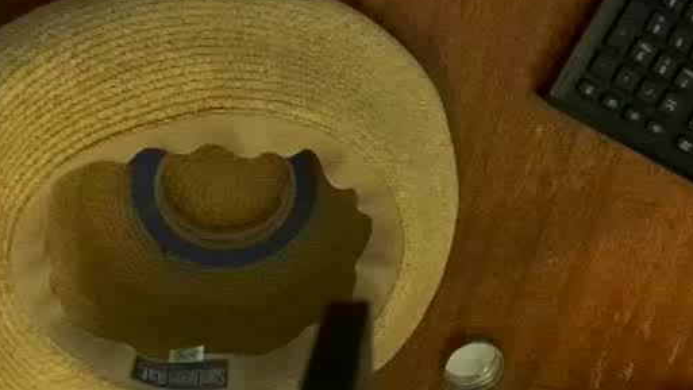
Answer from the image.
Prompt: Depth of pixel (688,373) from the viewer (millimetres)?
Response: approximately 743 millimetres

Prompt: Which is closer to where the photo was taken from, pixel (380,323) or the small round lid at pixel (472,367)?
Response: pixel (380,323)

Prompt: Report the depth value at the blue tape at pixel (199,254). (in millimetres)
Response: approximately 639 millimetres

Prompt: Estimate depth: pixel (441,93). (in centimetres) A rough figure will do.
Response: approximately 62 centimetres

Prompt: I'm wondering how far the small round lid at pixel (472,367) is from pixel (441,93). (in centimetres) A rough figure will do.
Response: approximately 21 centimetres

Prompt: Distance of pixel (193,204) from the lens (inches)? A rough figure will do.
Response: approximately 25 inches

